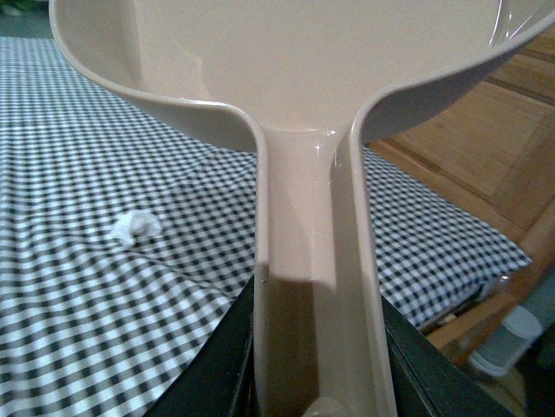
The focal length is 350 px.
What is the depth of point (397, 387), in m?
0.074
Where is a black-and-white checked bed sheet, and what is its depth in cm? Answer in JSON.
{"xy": [78, 156], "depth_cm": 62.2}
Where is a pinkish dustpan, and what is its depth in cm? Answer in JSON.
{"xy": [313, 78], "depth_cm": 17.6}
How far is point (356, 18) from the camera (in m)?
0.181
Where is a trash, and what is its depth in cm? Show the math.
Location: (135, 225)
Endpoints: (108, 238), (155, 217)
Size in pixels = sqrt((155 - 108)**2 + (238 - 217)**2) = 51 px
Real size ~ 7.3 cm
Distance from the camera = focal length * real size / size in pixels = 350 * 7.3 / 51 = 50.1 cm
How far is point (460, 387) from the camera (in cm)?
6.4
